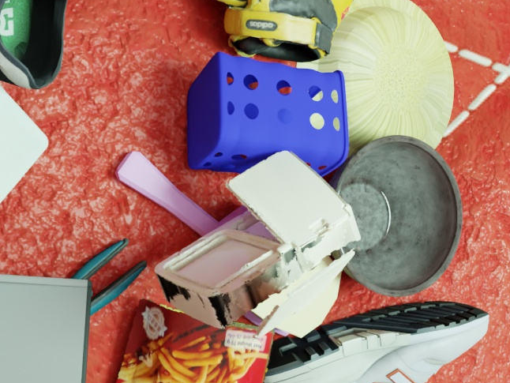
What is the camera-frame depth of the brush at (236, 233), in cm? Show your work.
Opposite edges: (121, 161), (321, 322)
True size across the line of sight ≈ 22.5 cm
Size in pixels = √((321 - 121)² + (322 - 161)²) = 257 px
Focal length ≈ 720 px
Distance from the camera = focal length · true size / size in pixels = 720 · 22.5 / 257 = 63.0 cm
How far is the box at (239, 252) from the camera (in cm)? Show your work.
Opposite edges: (327, 182), (204, 323)
True size across the line of sight ≈ 13.5 cm
Size in pixels = √((327 - 204)² + (323 - 182)²) = 187 px
Distance from the camera = focal length · true size / size in pixels = 720 · 13.5 / 187 = 52.0 cm
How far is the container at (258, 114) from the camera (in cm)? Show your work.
Opposite edges: (187, 117), (347, 117)
True size across the line of sight ≈ 13.7 cm
Size in pixels = 347 - 187 = 160 px
Distance from the camera = focal length · true size / size in pixels = 720 · 13.7 / 160 = 61.6 cm
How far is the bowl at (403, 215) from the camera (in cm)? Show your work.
Opposite edges: (395, 136), (395, 296)
True size across the line of sight ≈ 15.1 cm
Size in pixels = 296 - 136 = 160 px
Distance from the camera = focal length · true size / size in pixels = 720 · 15.1 / 160 = 68.0 cm
